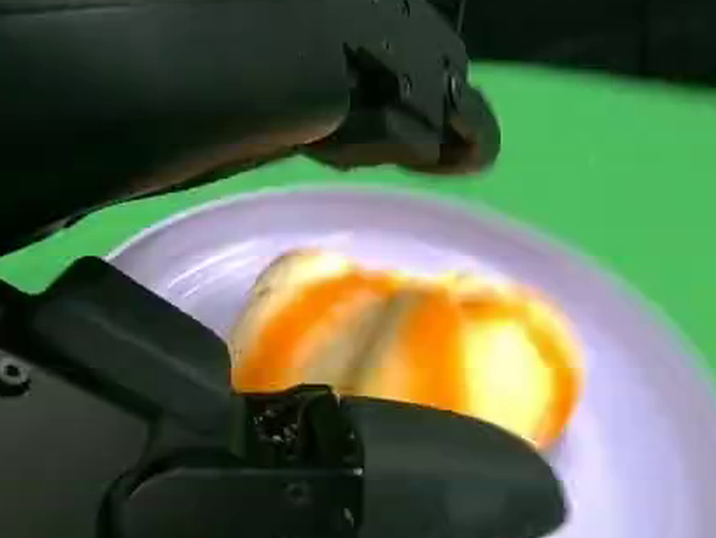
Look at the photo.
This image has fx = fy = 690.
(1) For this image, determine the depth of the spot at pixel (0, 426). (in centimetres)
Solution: 7.7 cm
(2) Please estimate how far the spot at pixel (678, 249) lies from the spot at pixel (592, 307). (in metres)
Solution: 0.103 m
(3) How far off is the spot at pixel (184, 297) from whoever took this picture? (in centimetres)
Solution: 23.3 cm
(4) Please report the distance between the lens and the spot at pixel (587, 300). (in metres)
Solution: 0.250 m
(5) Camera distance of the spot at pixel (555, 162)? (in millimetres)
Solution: 382 mm
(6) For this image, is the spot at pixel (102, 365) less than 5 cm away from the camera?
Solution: no
